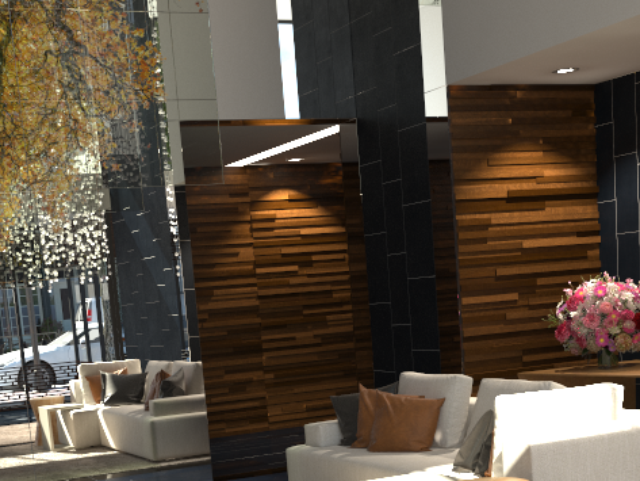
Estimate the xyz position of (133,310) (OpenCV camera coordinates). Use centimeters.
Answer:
(-142, 54, 897)

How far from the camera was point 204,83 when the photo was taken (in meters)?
8.38

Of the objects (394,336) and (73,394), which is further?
(394,336)

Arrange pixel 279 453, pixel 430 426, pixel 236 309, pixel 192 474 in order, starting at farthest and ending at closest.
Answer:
pixel 236 309 → pixel 279 453 → pixel 192 474 → pixel 430 426

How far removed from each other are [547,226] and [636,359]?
3.94 ft

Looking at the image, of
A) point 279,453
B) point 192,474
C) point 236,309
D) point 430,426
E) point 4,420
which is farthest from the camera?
point 236,309

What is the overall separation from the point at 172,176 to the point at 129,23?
1.01 metres

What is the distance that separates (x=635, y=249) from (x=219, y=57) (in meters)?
3.47

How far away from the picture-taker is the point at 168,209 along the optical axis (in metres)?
9.16

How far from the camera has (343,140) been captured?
1016 cm

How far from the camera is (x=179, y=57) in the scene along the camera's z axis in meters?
8.31

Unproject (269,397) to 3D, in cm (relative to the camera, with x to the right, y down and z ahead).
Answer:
(-54, 168, 1258)

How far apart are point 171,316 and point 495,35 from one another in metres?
3.12

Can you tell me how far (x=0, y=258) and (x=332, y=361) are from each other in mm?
5847

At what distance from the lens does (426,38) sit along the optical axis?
893cm

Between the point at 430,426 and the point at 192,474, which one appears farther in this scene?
the point at 192,474

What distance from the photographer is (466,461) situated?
6.09m

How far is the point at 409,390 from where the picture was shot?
7.51 metres

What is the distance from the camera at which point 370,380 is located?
390 inches

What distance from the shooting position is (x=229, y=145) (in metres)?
11.0

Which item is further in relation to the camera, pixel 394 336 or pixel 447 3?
pixel 394 336

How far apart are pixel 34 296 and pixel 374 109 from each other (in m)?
3.06

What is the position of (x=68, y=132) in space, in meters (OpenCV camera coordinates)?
(-1.65, -0.68, 7.93)
